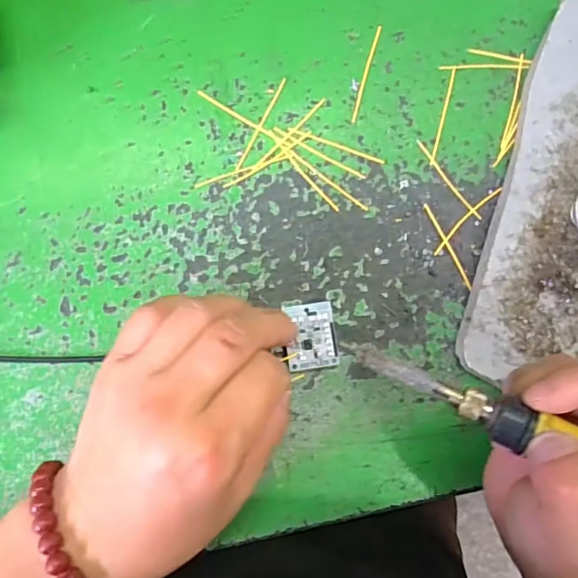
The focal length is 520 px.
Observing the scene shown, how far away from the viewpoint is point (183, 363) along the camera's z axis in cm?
19.0

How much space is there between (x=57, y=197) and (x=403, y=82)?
7.26 inches

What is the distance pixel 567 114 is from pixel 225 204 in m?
0.19

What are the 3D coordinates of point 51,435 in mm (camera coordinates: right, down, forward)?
(-111, 69, 240)

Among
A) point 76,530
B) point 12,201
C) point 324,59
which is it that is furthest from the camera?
point 324,59

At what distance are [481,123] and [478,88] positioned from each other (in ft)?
0.06

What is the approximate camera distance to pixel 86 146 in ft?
0.80

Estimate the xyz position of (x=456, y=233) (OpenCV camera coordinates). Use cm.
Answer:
(9.0, -3.0, 27.7)

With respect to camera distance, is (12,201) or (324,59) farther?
(324,59)

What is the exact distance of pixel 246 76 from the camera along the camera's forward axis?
10.13 inches

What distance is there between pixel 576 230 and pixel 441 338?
0.302 ft

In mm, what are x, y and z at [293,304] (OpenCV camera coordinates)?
(2, 8, 261)

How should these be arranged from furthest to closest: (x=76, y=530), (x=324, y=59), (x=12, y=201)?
(x=324, y=59)
(x=12, y=201)
(x=76, y=530)

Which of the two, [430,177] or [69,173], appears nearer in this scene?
[69,173]

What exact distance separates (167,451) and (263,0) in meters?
0.22

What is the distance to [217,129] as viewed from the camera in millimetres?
254

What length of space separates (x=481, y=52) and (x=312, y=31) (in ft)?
0.31

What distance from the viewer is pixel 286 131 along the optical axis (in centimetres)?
26.0

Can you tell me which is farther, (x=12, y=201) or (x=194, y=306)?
(x=12, y=201)

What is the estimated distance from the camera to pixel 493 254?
0.884ft

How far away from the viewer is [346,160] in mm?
266

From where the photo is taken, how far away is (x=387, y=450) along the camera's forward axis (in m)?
0.27

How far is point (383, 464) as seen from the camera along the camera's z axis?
0.27 metres
